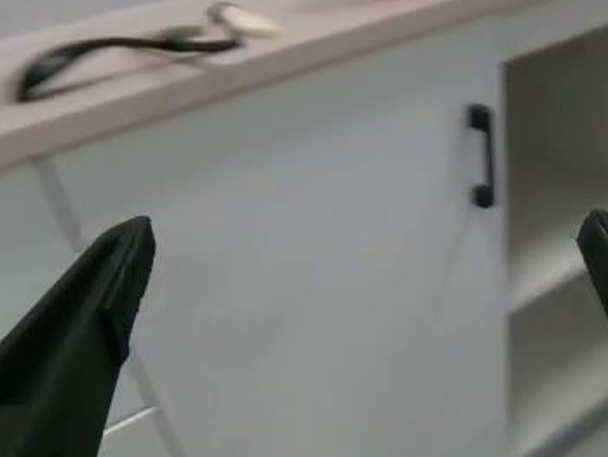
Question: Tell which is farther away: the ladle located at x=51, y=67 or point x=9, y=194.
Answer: the ladle located at x=51, y=67

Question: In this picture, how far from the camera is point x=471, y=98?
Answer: around 20.8 inches

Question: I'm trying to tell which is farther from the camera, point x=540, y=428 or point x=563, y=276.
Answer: point x=540, y=428

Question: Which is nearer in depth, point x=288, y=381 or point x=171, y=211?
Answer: point x=171, y=211

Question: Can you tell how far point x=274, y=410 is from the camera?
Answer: around 20.8 inches

